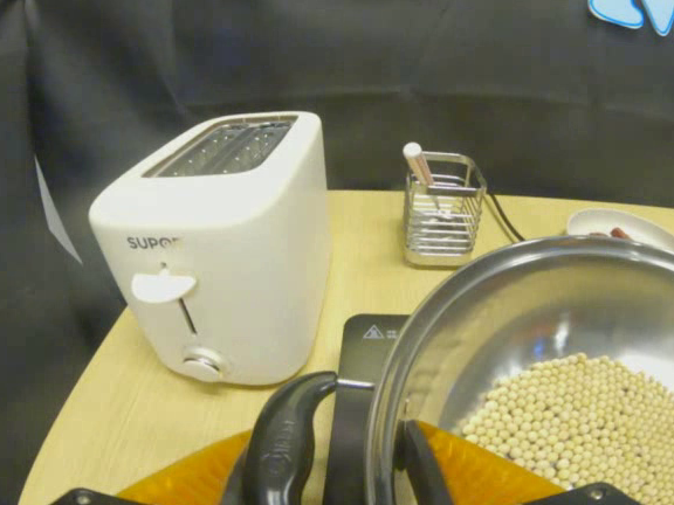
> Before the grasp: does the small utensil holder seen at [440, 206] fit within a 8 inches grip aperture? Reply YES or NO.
YES.
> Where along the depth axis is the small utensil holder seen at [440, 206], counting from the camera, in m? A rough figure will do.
The depth is 0.38 metres.
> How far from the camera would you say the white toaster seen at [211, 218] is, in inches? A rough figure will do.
Looks like 7 inches.
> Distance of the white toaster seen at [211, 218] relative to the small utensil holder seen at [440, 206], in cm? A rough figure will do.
Around 27 centimetres.
